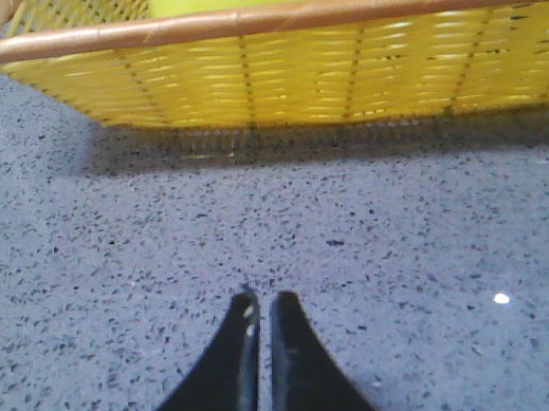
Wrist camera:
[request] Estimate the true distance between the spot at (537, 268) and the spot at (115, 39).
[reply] about 6.5 inches
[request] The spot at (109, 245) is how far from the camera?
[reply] about 7.8 inches
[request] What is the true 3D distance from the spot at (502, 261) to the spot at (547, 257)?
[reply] about 0.6 inches
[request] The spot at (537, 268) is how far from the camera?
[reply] about 7.0 inches
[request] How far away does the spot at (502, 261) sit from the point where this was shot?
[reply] about 7.2 inches
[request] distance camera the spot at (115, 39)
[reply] about 7.2 inches
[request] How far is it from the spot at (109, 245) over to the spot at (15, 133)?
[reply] about 4.5 inches
